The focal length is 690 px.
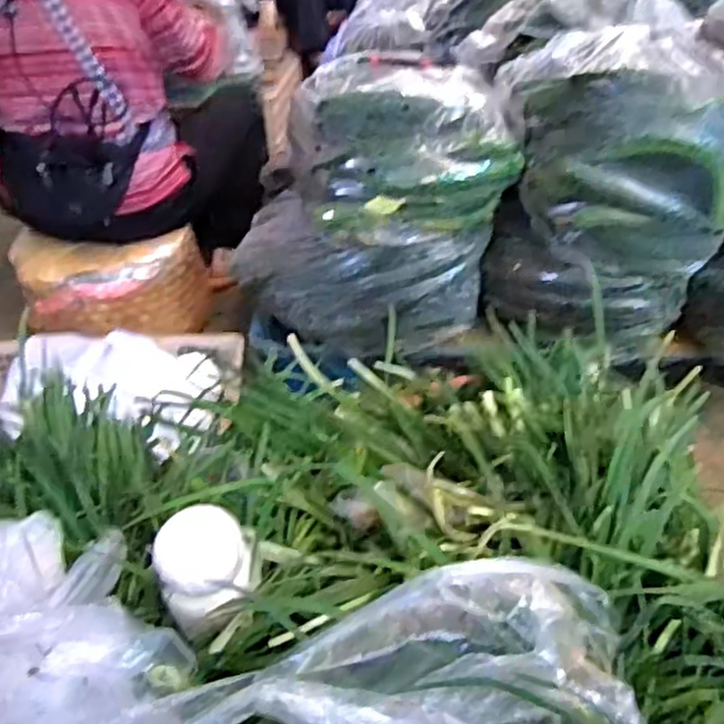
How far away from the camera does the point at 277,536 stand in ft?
2.02

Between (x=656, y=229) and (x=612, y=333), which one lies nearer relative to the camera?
(x=656, y=229)

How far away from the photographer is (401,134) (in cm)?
104.8

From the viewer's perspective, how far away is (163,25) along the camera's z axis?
1.24 meters

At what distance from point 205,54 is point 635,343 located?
0.92m

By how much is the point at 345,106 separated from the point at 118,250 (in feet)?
1.73

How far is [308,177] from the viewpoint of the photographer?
1.10 meters

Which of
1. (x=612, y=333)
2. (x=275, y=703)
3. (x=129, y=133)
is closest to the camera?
(x=275, y=703)

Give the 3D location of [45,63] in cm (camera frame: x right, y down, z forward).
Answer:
(-51.1, -48.2, 117.1)

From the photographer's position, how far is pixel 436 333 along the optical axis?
1.15 meters

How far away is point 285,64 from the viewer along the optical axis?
91.03 inches

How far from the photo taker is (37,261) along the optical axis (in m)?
1.31

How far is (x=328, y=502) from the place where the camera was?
626mm

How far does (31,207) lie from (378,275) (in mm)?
663

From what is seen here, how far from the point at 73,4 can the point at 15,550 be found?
1.01 metres

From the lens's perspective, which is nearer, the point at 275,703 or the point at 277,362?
the point at 275,703

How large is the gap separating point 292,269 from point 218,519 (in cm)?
70.6

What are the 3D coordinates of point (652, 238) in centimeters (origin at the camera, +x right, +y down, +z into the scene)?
(43.9, -18.3, 103.2)

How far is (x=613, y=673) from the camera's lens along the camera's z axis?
448mm

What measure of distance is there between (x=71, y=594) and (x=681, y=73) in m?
0.96

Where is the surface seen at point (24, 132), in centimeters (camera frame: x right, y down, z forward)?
(-56.6, -38.3, 121.0)

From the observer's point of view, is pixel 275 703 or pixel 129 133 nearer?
pixel 275 703

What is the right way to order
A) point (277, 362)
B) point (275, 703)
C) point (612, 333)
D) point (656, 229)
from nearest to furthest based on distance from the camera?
1. point (275, 703)
2. point (277, 362)
3. point (656, 229)
4. point (612, 333)
